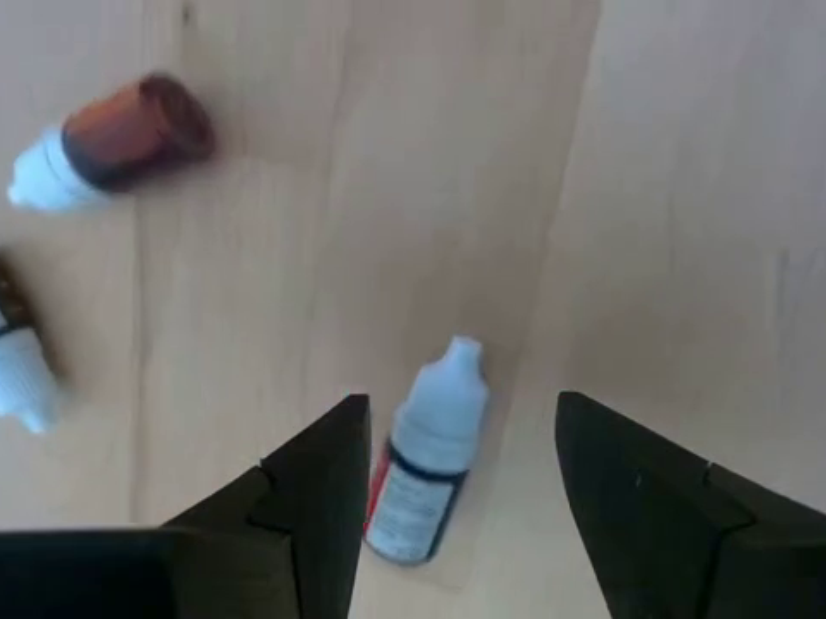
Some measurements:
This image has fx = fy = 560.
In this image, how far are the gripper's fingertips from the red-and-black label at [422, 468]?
1.4 cm
